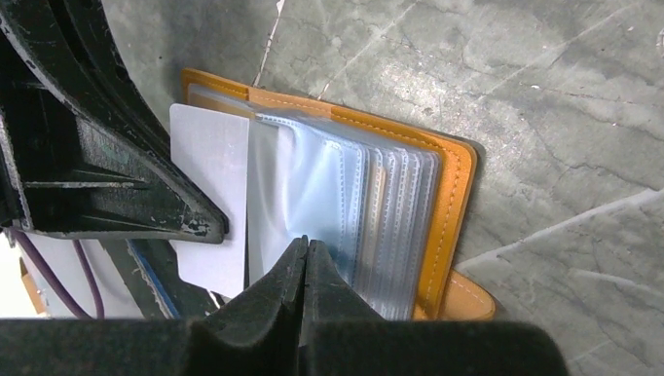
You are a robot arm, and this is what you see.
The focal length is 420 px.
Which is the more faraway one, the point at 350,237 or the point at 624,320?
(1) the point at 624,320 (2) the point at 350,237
2
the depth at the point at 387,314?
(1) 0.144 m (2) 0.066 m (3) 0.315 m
1
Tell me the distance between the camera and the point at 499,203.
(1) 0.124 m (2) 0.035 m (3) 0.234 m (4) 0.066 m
1
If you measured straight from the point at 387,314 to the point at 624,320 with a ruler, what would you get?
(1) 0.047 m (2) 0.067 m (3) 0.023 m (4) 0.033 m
2
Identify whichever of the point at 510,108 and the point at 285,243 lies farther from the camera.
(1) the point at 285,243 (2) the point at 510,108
1
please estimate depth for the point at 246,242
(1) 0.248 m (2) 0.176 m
2
